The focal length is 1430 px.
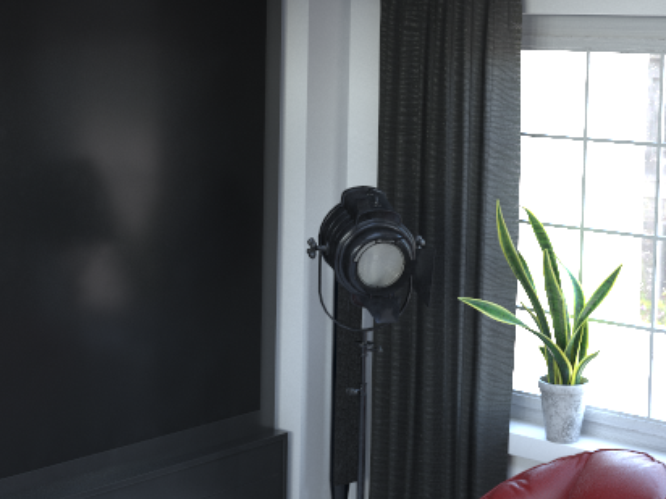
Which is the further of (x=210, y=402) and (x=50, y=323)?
(x=210, y=402)

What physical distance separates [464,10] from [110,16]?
1317 millimetres

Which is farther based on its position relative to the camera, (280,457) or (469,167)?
(280,457)

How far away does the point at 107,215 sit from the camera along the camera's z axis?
523 cm

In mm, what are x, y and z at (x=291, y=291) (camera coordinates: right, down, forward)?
(-165, 169, 5925)

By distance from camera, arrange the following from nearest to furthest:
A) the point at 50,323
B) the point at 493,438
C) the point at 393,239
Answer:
the point at 393,239 < the point at 50,323 < the point at 493,438

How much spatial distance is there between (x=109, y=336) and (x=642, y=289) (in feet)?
6.43

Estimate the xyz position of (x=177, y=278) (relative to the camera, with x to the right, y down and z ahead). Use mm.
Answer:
(-588, 107, 5523)

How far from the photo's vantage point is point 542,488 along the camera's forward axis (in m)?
5.00

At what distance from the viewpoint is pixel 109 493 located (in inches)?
209

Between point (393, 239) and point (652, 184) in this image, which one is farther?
point (652, 184)

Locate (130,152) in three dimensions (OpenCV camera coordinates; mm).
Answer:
(-735, -356, 5277)

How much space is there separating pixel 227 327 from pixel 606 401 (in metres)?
1.52

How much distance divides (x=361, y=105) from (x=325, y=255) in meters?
1.04

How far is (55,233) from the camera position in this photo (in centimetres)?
508

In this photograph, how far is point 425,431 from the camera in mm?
5673

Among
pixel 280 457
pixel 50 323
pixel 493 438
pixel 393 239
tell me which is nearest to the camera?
pixel 393 239

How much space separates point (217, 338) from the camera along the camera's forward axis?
5718mm

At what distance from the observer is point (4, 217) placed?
16.1ft

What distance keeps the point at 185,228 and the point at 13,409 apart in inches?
37.1

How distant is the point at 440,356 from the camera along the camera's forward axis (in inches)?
222

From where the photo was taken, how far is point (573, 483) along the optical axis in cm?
501

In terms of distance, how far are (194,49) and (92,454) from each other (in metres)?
1.54
